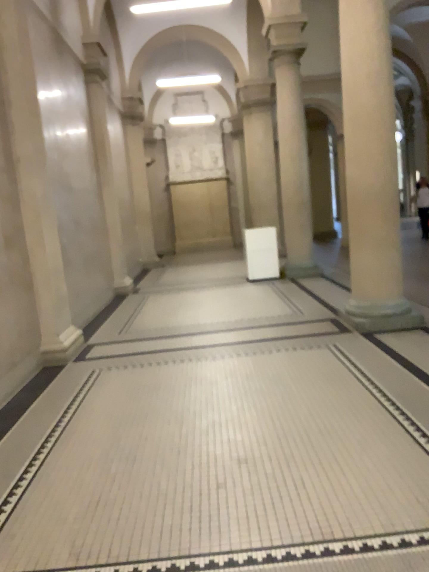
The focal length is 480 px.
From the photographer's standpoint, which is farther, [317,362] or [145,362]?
[145,362]

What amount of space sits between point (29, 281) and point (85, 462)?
246 cm

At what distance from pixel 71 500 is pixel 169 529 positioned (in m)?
0.62

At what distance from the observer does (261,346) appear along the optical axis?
495 centimetres

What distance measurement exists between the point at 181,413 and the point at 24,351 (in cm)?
194

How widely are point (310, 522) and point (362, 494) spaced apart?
13.4 inches

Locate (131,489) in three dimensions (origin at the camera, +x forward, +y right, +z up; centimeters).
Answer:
(258, -45, -109)

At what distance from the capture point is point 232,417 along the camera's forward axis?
3340mm

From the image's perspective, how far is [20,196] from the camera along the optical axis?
480 centimetres

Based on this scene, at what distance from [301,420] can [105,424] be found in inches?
54.1

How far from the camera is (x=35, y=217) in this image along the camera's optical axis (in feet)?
16.4

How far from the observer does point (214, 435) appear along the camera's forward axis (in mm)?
3104

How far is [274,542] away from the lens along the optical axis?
206cm

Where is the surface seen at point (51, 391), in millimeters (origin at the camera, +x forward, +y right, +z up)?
(4207, -1425, -927)

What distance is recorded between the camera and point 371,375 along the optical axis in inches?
152

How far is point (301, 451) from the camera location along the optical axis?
9.18 feet

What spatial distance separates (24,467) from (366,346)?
3.14 m

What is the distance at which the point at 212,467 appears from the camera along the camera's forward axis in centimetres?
273

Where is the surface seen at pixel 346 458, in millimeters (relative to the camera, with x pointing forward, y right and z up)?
(2676, 724, -960)
